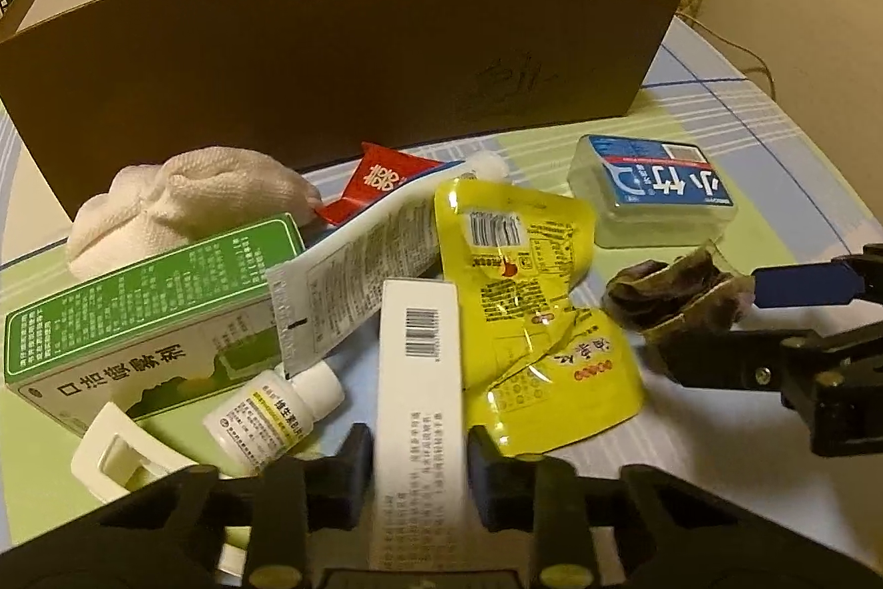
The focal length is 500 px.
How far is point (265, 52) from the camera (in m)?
0.174
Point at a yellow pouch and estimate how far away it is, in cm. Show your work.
Position in the image: (552, 374)
Edges: (521, 187), (560, 446)
Size in the image = sqrt((560 - 521)^2 + (446 - 187)^2) = 262 px
Physical size: about 10.6 cm
Depth = focal length * physical size / size in the image = 500 * 10.6 / 262 = 20.2 cm
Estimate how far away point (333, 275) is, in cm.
15.4
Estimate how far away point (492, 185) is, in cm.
19.4
